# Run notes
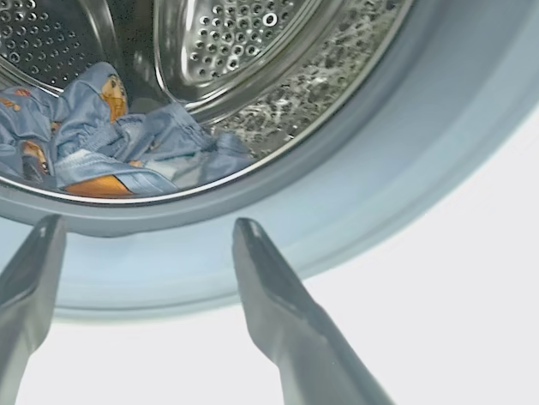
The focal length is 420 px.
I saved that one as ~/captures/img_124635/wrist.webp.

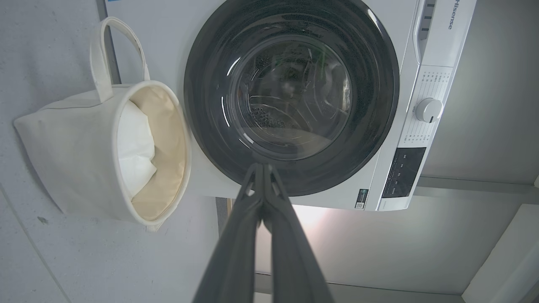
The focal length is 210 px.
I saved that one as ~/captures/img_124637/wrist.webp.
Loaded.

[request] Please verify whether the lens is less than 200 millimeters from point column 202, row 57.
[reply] No
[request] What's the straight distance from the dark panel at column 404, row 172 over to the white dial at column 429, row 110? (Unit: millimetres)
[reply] 164 millimeters or so.
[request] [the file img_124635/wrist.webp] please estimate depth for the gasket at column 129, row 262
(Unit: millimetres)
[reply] 224 millimeters or so.
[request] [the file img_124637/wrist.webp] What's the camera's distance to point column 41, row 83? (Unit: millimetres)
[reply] I'd estimate 384 millimeters.
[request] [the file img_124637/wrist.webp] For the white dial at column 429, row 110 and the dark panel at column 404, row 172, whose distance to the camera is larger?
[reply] It's the dark panel.
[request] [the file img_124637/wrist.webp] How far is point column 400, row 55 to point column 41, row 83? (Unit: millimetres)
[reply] Close to 724 millimeters.
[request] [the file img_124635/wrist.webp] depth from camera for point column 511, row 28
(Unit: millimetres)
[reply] Roughly 161 millimeters from the viewpoint.
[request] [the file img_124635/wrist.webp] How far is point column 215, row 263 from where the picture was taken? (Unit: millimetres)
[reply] The camera is 221 millimeters from point column 215, row 263.
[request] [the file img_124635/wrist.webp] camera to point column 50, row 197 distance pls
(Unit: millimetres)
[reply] I'd say 241 millimeters.
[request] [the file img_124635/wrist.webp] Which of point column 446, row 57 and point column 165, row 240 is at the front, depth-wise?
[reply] Should be point column 446, row 57.
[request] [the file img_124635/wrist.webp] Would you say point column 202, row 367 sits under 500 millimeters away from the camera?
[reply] Yes
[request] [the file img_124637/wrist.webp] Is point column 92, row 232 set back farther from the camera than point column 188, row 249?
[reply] No
